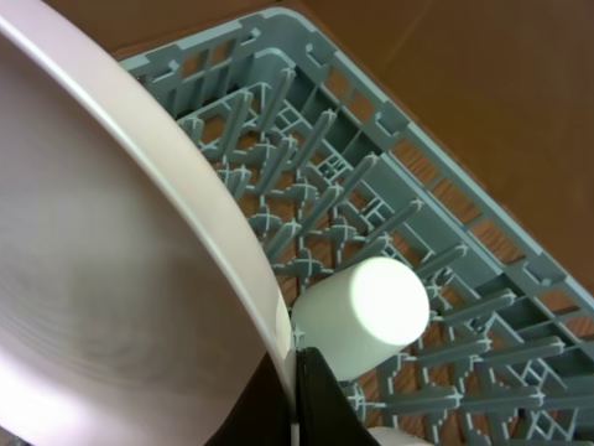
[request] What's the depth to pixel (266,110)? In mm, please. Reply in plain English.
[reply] It's roughly 376 millimetres from the lens.
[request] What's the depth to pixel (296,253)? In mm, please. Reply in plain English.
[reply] It's roughly 357 millimetres from the lens.
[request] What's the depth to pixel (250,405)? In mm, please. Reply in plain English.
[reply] It's roughly 65 millimetres from the lens.
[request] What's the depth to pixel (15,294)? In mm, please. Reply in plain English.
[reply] It's roughly 142 millimetres from the lens.
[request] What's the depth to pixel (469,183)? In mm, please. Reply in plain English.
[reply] It's roughly 340 millimetres from the lens.
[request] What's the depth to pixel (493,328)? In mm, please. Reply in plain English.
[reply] It's roughly 398 millimetres from the lens.
